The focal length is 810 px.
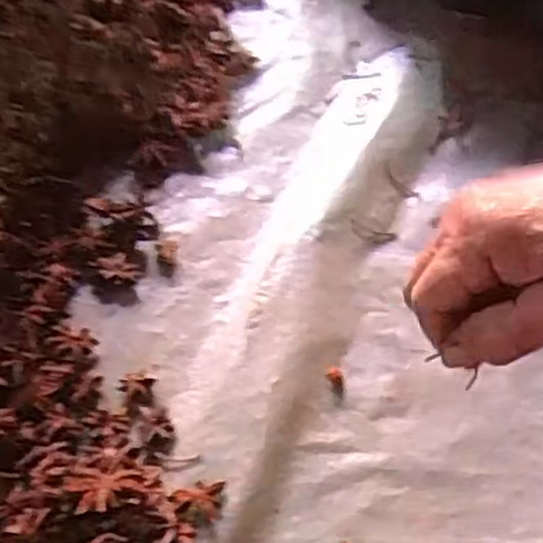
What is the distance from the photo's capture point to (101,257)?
0.483 m

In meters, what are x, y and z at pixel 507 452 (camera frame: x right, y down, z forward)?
(0.130, 0.100, 0.436)

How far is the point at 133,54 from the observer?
0.542 meters

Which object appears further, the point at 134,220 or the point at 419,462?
the point at 134,220

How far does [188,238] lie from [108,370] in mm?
100

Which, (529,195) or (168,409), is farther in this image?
(168,409)

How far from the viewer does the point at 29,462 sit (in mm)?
401

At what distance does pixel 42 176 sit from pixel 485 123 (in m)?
0.297

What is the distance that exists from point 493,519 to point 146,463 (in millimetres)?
186

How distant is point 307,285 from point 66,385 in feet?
0.487

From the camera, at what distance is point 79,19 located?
525mm

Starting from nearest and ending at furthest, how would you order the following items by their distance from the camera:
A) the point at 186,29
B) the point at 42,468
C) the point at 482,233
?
the point at 482,233
the point at 42,468
the point at 186,29

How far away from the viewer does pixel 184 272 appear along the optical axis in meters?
0.489

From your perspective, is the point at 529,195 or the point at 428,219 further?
the point at 428,219

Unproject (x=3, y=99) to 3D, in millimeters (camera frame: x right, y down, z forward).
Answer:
(-161, -102, 498)

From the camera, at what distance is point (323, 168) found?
534 mm

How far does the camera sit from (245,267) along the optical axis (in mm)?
493

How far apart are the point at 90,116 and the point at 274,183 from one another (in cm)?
12.4

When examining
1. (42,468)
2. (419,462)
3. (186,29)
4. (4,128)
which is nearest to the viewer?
(42,468)

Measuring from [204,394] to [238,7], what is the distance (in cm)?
31.2

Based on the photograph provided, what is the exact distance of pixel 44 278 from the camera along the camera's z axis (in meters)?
0.469

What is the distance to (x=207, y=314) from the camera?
473mm

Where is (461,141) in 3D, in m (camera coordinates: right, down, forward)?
(0.129, -0.088, 0.554)
